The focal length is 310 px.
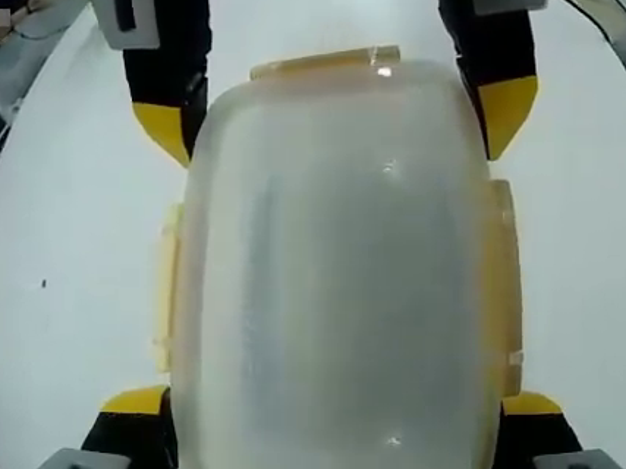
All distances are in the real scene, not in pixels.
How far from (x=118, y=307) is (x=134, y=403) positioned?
0.518ft

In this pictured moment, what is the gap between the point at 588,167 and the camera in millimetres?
130

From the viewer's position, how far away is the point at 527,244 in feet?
0.438

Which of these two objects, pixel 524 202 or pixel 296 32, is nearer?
pixel 524 202

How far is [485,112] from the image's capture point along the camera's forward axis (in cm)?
8.3

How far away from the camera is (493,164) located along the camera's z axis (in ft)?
0.491

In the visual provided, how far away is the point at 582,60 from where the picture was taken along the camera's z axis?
146 millimetres

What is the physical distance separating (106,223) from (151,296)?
0.095 m

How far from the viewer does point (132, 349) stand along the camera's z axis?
7.39 inches

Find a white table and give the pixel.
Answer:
[62, 257]

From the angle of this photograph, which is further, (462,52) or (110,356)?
(110,356)

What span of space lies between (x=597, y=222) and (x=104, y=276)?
349mm

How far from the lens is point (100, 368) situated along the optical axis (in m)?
0.195

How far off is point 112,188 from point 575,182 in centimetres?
35.1

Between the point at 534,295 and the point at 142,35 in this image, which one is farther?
the point at 534,295

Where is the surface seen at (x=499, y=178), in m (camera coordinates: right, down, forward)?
(0.101, -0.032, 0.147)

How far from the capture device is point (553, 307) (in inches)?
4.74

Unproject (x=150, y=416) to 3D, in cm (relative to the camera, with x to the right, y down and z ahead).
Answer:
(-4.8, 5.1, 6.9)

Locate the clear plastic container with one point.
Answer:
(333,302)
